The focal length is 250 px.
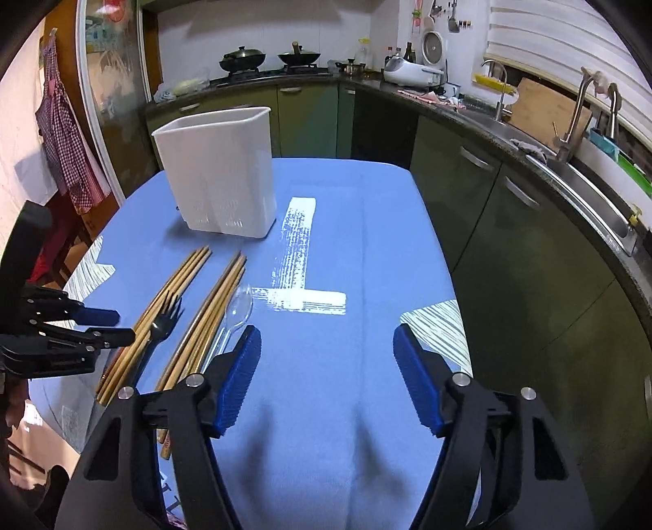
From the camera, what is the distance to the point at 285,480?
0.465 feet

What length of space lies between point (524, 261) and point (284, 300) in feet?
1.957

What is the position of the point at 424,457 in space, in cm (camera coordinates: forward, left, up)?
(15.1, -8.3, -15.4)

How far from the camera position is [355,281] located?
276 mm

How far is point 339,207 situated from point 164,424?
1.153 feet

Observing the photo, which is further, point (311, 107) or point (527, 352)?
point (311, 107)

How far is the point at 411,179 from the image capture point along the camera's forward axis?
443 millimetres

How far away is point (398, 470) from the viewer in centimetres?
14.5

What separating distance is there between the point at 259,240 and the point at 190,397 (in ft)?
0.894

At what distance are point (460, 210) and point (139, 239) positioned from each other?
0.837 meters

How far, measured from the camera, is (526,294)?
49.3cm

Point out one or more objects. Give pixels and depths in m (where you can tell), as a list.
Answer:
- checked apron (65, 139)
- chopsticks (220, 302): 0.250 m
- tap (579, 106)
- holder (216, 167): 0.243 m
- rice cooker (412, 73): 0.987 m

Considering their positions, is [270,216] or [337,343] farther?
[270,216]

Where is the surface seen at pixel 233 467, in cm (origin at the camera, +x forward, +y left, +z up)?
(14.5, 7.2, -15.9)

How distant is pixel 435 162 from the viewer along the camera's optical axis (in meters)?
0.753

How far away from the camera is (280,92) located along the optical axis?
1268 millimetres

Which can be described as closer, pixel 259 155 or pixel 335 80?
pixel 259 155

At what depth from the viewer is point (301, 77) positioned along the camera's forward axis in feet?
4.034
